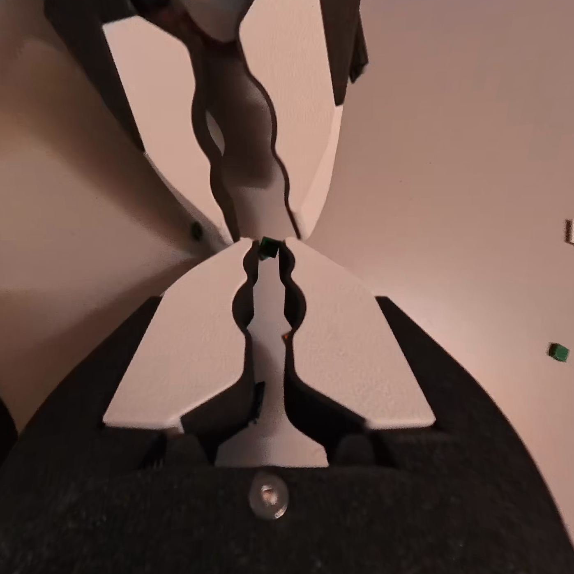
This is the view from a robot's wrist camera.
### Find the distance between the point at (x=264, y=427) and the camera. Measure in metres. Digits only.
0.169

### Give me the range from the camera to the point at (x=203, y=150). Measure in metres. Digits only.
0.119

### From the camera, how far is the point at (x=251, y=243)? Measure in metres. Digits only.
0.120

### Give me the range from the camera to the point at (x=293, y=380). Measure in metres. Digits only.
0.073

